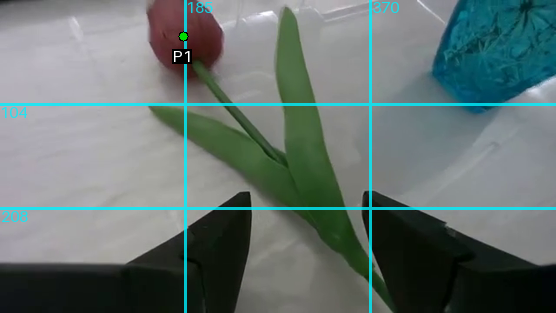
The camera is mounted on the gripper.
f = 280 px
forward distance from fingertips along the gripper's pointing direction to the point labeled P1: 4 cm
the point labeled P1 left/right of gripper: left
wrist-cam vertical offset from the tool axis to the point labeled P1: up: 6 cm
